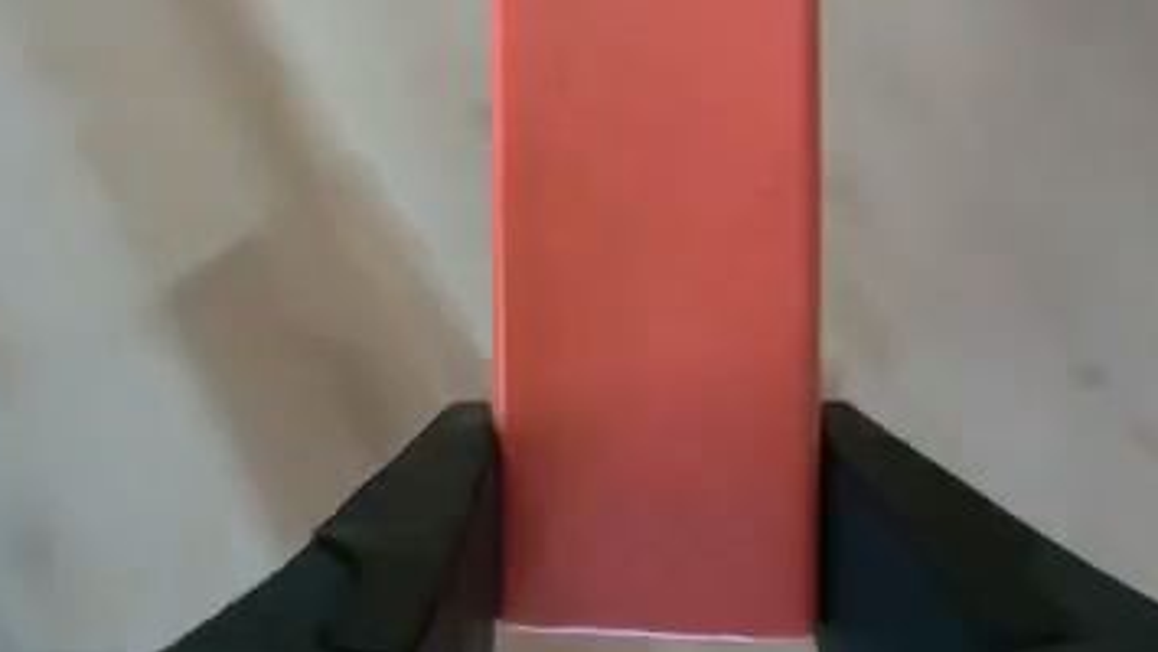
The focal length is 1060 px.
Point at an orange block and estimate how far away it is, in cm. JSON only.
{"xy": [657, 50], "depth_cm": 9.5}
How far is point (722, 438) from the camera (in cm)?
9.4
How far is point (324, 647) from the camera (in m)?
0.060
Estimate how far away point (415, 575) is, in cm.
7.0
